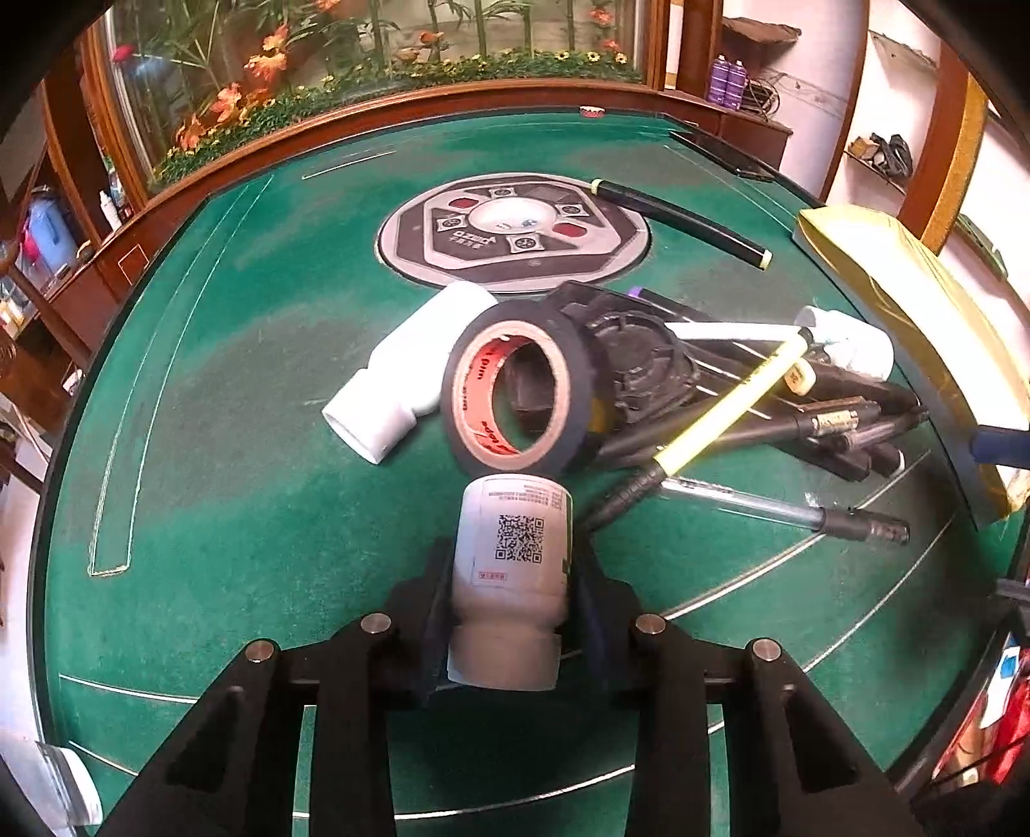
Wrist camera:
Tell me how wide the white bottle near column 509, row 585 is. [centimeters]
2.9 cm
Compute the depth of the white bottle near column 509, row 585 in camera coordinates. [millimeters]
91 mm
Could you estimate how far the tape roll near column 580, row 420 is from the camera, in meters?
0.107 m
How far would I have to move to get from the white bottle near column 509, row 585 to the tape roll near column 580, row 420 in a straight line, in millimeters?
48 mm
